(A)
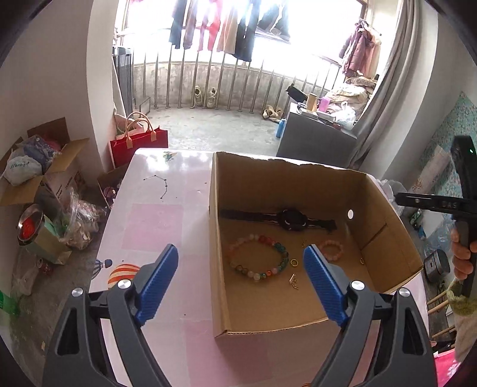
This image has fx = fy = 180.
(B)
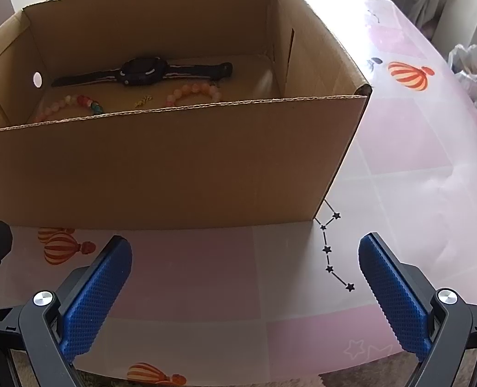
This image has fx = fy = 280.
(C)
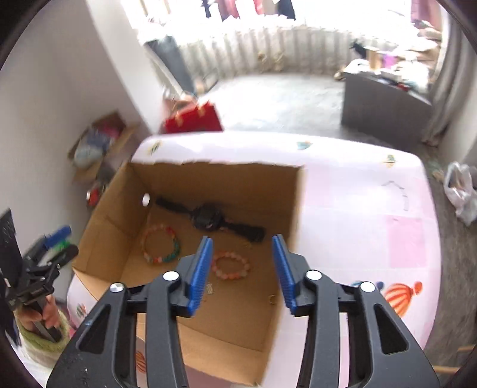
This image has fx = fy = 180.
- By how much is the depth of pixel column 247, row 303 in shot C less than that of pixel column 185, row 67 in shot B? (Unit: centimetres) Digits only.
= 8.9
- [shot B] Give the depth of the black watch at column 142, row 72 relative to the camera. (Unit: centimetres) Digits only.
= 30.5
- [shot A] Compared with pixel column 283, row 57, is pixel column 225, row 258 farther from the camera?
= No.
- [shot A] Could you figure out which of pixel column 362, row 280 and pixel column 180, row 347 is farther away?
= pixel column 362, row 280
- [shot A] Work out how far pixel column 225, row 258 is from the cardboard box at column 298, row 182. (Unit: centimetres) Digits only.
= 15.8
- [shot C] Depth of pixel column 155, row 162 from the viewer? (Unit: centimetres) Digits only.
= 28.2
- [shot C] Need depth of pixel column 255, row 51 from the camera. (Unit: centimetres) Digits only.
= 153.6
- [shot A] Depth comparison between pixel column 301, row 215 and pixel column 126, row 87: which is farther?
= pixel column 126, row 87
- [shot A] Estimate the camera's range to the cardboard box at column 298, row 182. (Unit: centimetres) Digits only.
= 27.4
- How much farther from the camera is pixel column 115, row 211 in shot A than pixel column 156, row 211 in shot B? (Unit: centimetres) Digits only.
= 7.6
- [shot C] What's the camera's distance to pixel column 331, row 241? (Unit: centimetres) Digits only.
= 25.9
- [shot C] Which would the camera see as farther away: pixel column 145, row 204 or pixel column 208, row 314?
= pixel column 145, row 204
